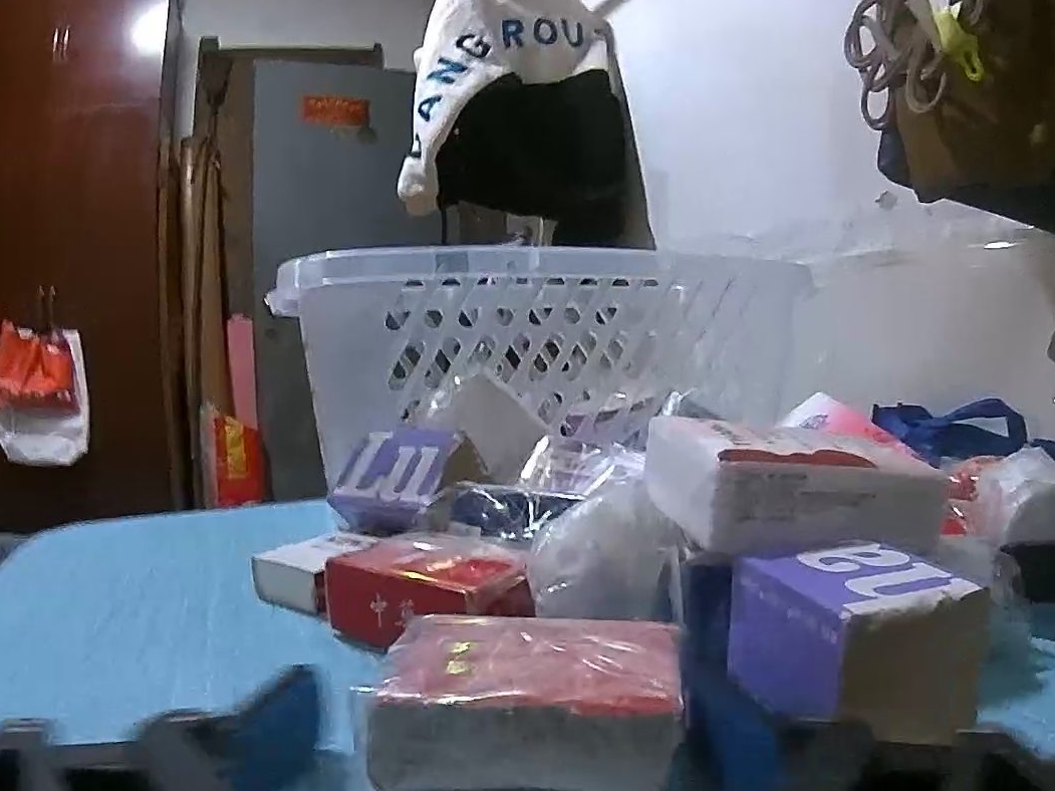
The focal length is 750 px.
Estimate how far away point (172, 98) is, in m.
2.30
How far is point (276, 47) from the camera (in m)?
2.60
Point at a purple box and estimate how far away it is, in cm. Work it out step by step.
Pixel: (392, 477)
Endpoints: (340, 513), (462, 434)
Span in the image = √((462 − 340)² + (513 − 434)²) = 145 px
Physical span ≈ 5.9 cm
Distance = focal length × physical span / span in the image = 750 × 5.9 / 145 = 30.5 cm
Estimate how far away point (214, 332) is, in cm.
260.4
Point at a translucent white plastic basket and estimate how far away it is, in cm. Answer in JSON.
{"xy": [593, 336], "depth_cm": 34.3}
